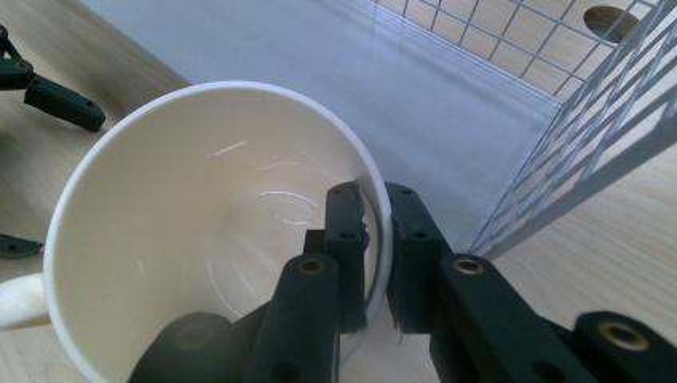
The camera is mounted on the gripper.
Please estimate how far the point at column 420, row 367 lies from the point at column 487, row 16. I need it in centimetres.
Approx. 29 centimetres.
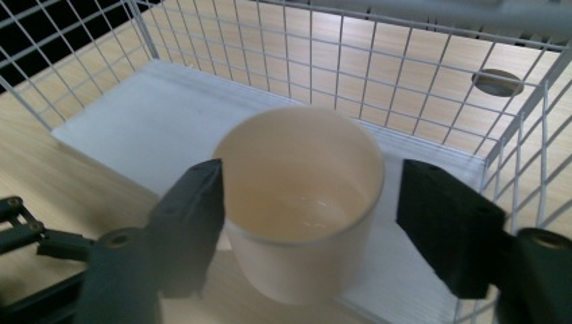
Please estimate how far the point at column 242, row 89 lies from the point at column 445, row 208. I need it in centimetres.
Approx. 29 centimetres.
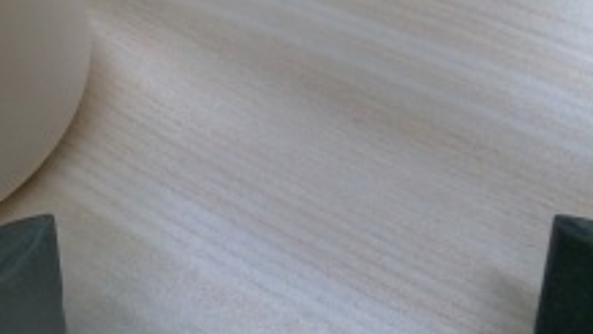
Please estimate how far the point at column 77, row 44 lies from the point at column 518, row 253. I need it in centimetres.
Approx. 9 centimetres.
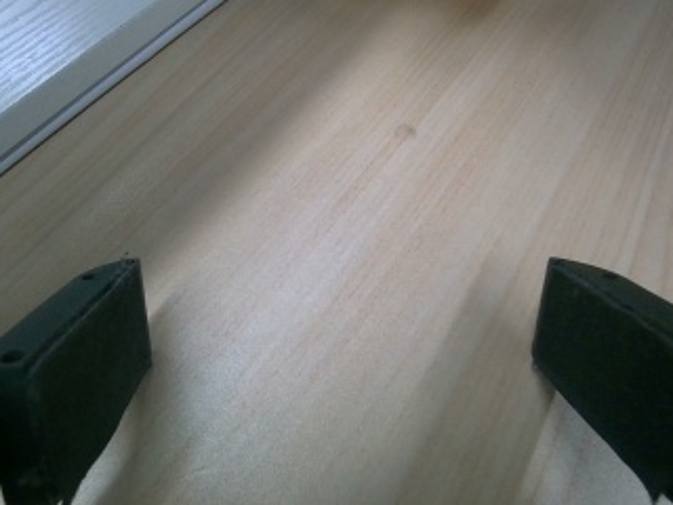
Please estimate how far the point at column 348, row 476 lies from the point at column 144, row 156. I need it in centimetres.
Approx. 10 centimetres.
